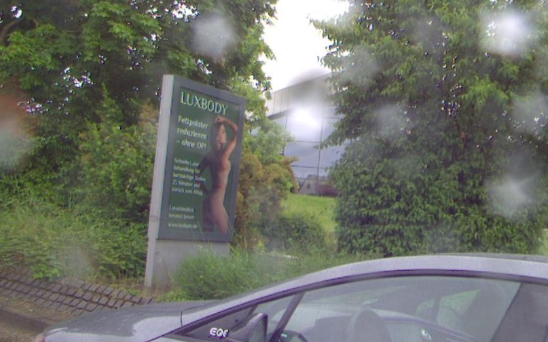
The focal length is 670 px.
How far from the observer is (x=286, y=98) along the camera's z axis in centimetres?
6149

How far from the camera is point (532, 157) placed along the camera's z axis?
304 inches

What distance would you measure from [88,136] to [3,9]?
10.4 ft

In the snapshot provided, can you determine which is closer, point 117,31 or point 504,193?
point 504,193

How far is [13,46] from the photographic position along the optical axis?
1136 cm

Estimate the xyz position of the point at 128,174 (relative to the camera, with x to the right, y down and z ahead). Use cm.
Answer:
(-212, 5, 1010)

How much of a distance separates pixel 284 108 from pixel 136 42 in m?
51.1

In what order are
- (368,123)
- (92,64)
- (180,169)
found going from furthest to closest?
(92,64) → (180,169) → (368,123)

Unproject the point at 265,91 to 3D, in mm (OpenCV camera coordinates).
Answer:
(-276, -2806, 25144)

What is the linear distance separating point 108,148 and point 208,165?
226 cm

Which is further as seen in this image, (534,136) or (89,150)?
(89,150)

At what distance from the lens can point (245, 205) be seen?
413 inches

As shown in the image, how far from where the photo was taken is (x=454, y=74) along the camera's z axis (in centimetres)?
691

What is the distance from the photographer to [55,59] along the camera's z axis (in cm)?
1123

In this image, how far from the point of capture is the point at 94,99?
1174 cm

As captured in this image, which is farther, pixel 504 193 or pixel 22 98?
pixel 22 98

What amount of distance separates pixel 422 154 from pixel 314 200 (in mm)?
43345

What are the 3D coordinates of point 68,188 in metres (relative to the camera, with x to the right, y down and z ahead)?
(-3.39, 0.30, 11.57)

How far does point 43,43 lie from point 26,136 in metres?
1.44

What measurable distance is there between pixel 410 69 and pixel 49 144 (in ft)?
22.1

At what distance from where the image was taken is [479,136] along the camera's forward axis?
7.06 meters

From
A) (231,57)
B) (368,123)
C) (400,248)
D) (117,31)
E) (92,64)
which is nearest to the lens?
(400,248)

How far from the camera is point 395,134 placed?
754 centimetres
